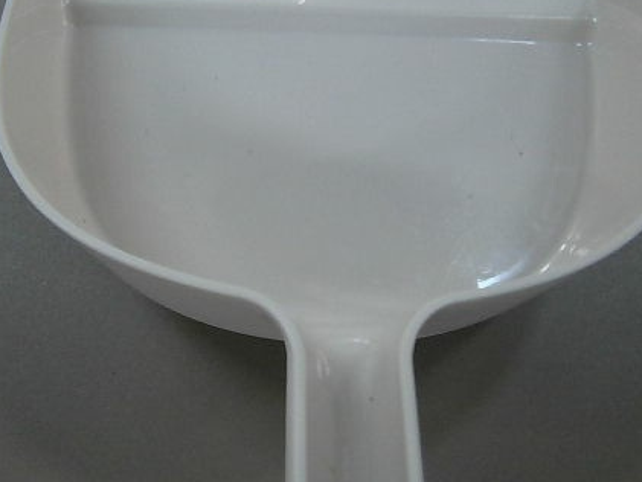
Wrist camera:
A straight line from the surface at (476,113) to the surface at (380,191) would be 0.048 metres long.
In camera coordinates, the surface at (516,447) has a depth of 0.244 metres.
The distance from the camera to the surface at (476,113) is 0.270 metres.
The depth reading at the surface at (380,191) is 0.259 metres.
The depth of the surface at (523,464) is 0.242 metres.
